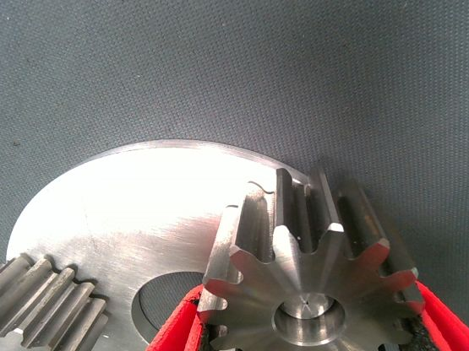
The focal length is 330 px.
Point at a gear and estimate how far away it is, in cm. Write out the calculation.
Pixel: (308, 287)
Endpoints: (212, 251), (419, 312)
Size in pixels = √((419 - 212)² + (312 - 251)²) = 216 px
Actual size ≈ 4.8 cm
Distance from the camera = focal length · actual size / size in pixels = 330 · 4.8 / 216 = 7.3 cm
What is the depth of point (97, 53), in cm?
8.2
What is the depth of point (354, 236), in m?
0.070
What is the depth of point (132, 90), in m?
0.087
